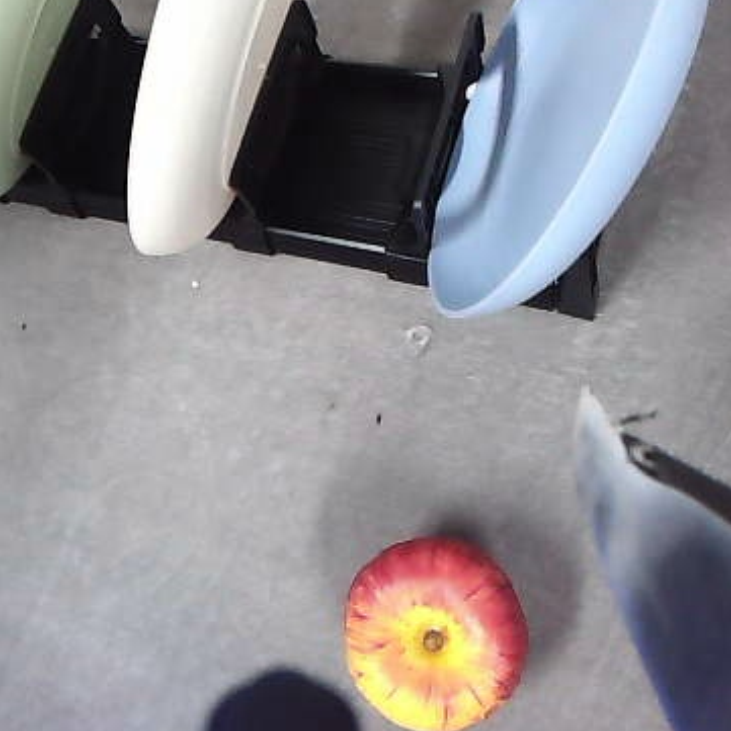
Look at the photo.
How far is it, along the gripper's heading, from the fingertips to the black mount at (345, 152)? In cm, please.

~36.3 cm

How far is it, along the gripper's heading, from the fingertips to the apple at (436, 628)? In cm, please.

~15.2 cm

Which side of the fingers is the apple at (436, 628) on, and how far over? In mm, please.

Right 62 mm

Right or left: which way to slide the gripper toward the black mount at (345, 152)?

Right

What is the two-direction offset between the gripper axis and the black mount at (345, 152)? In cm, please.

Right 4.2 cm, then down 5.0 cm

